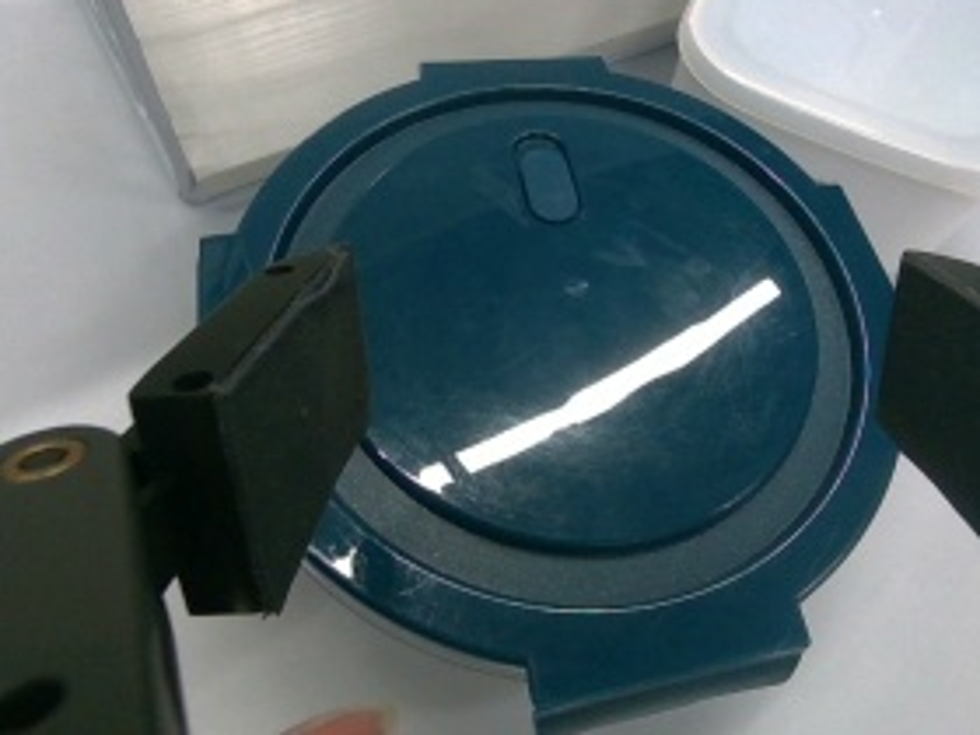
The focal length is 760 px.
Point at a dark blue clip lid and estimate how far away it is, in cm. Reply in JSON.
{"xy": [568, 421], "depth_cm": 14.9}
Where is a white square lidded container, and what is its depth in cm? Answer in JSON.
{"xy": [883, 29], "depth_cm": 24.0}
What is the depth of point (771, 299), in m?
0.17
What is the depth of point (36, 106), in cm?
25.6
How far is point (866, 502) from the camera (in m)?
0.15
